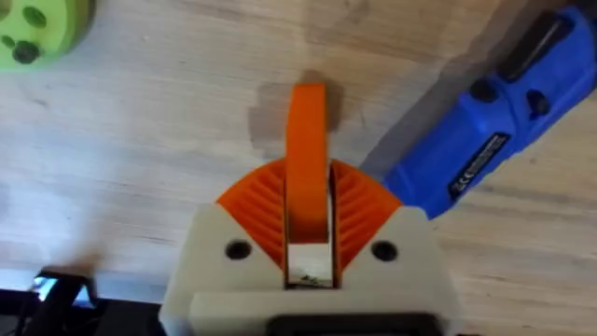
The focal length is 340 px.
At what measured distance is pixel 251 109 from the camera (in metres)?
0.223

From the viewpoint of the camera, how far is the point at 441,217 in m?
0.290

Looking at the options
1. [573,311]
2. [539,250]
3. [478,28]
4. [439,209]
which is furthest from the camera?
[573,311]

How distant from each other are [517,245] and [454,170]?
0.173 metres

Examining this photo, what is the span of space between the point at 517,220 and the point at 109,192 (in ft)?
1.110

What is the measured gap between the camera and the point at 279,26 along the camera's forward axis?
191 millimetres

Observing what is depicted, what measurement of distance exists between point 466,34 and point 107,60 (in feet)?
0.688

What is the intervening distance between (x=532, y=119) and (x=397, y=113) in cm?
7.5

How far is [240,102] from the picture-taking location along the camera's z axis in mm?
219

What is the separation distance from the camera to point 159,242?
30.3cm

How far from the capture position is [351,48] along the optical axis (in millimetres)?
199

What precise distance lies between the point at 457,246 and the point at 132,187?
0.934 feet

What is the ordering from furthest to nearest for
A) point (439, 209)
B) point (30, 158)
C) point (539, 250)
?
point (539, 250)
point (30, 158)
point (439, 209)

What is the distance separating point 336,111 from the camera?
22.5 centimetres

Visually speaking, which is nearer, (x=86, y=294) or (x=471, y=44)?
(x=471, y=44)

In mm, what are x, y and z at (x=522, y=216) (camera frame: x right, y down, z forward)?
(189, 45, 292)

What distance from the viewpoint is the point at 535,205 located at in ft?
0.931

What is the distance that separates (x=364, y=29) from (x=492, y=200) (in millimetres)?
182

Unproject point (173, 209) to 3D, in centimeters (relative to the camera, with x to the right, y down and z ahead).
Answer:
(-10.5, 3.8, 27.8)

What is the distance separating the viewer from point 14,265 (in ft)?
1.051

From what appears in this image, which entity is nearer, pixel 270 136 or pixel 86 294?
pixel 270 136

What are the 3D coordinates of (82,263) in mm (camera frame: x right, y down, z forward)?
(-207, 95, 320)

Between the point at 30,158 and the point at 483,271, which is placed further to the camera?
the point at 483,271
